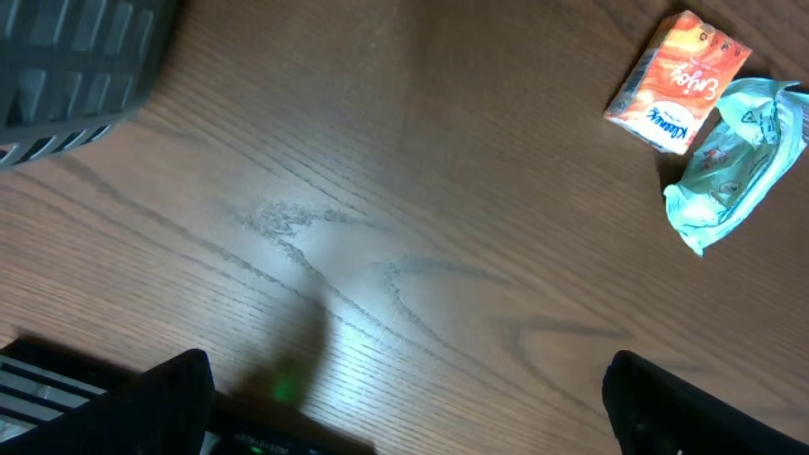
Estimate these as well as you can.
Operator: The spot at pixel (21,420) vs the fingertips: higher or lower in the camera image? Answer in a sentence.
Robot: In the camera image, the spot at pixel (21,420) appears lower than the fingertips.
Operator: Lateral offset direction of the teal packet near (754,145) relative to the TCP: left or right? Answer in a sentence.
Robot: Horizontally, the teal packet near (754,145) is offset from the gripper to the right.
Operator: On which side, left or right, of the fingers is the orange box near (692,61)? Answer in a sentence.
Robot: Relative to the gripper, the orange box near (692,61) is on the right.
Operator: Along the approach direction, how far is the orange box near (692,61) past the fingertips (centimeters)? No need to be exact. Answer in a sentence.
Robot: The axial distance from the jaws to the orange box near (692,61) is 20 cm.
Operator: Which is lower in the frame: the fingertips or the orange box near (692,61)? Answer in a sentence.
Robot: The fingertips are lower in the frame.
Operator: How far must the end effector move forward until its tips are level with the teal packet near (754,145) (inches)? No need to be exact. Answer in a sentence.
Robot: Moving straight along its axis, the tool tip reaches the level of the teal packet near (754,145) after 7 in.
